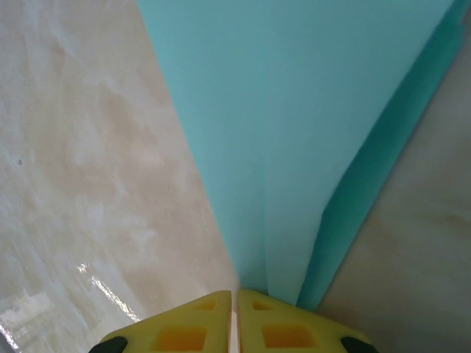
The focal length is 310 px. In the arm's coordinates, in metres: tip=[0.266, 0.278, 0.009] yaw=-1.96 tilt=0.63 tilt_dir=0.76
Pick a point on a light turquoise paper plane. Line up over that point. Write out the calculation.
Light turquoise paper plane: at (281, 84)
Going straight down, the gripper lands at: (237, 303)
Offset right in the image ≈ 0.014 m
Offset up in the image ≈ 0.063 m
Image right, in the arm's axes = (cos(yaw), sin(yaw)) = (cos(-1.96), sin(-1.96)) = (-0.379, -0.925)
Image up, in the arm's axes = (-sin(yaw), cos(yaw)) = (0.925, -0.379)
Move = offset right · image right + offset up · image up = 0.014 · (-0.379, -0.925) + 0.063 · (0.925, -0.379) = (0.053, -0.037) m
Goal = tip + move = (0.266, 0.278) + (0.053, -0.037) = (0.319, 0.241) m
Length of the move = √(0.053² + (-0.037)²) = 0.065 m
Lined up before moving (within 0.02 m)? 0.065 ≥ 0.02, so no
